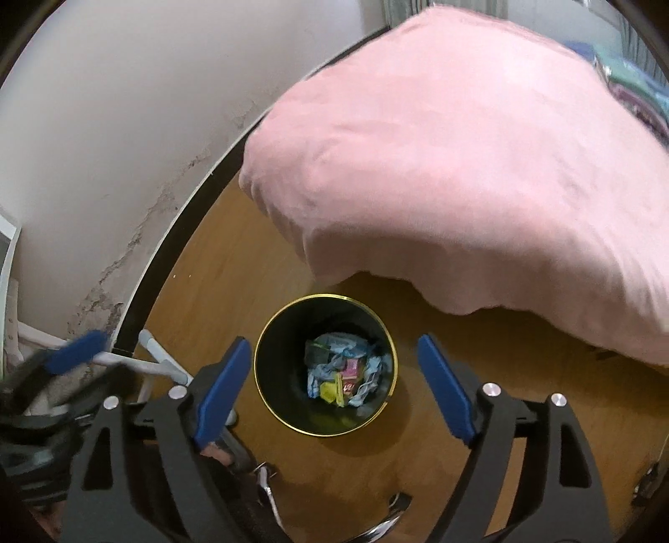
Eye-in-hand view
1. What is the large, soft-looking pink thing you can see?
It is a bed with a pink cover over it.
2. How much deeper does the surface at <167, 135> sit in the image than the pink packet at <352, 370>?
100mm
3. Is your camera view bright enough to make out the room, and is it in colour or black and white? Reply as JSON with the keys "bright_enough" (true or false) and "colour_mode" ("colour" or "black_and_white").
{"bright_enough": true, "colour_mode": "colour"}
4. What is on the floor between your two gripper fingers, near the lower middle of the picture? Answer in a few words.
A trash bin with rubbish inside
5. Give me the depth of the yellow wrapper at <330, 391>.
536mm
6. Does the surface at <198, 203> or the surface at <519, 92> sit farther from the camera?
the surface at <198, 203>
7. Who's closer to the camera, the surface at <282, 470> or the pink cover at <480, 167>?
the pink cover at <480, 167>
